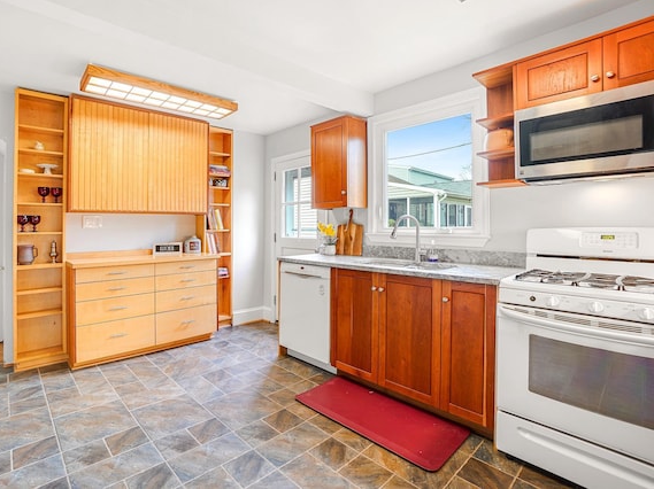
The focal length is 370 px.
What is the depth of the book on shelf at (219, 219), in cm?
457.4
